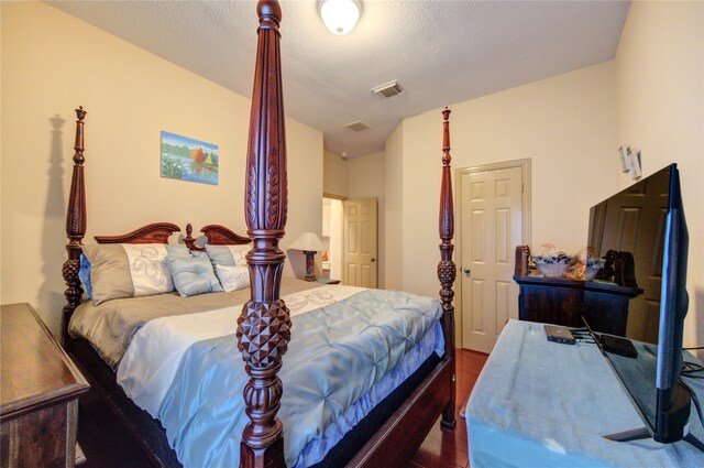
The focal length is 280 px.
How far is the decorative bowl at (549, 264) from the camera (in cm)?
231.1
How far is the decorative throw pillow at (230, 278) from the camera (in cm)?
242.8
